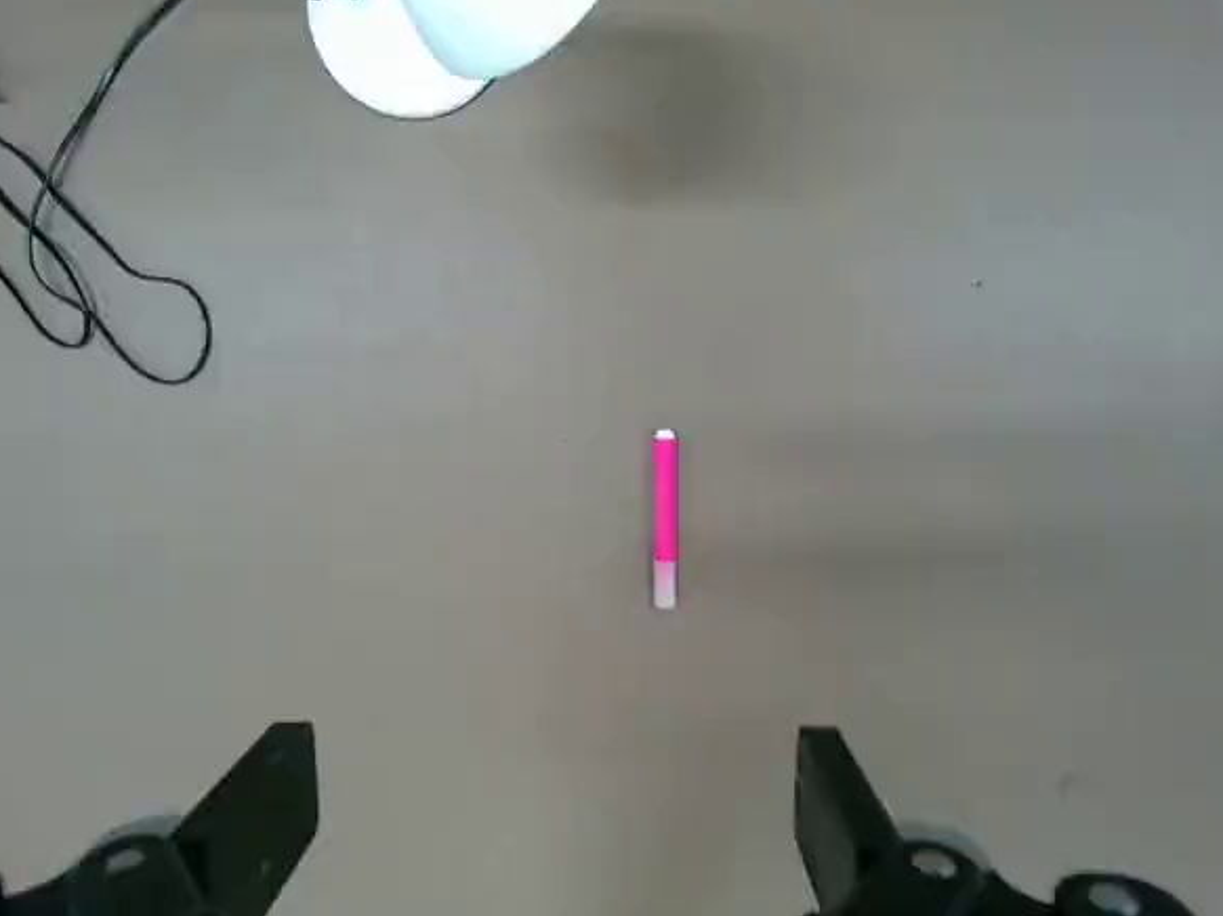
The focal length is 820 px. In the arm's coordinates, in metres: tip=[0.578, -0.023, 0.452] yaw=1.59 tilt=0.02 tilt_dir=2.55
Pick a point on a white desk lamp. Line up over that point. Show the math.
White desk lamp: pixel (467, 11)
Where the gripper would land: (596, 476)
Error right in the picture ≈ -0.043 m
Error up in the picture ≈ 0.209 m
Picture right, in the arm's axes = (cos(yaw), sin(yaw)) = (cos(1.59), sin(1.59)) = (-0.019, 1.000)
Picture up, in the arm's axes = (-sin(yaw), cos(yaw)) = (-1.000, -0.019)
Move = error right × picture right + error up × picture up = -0.043 × (-0.019, 1.000) + 0.209 × (-1.000, -0.019) = (-0.208, -0.047) m
Target = tip + move = (0.578, -0.023) + (-0.208, -0.047) = (0.370, -0.070) m
Length of the move = √((-0.208)² + (-0.047)²) = 0.213 m
Lined up before the move (within 0.02 m)? 0.213 ≥ 0.02, so no
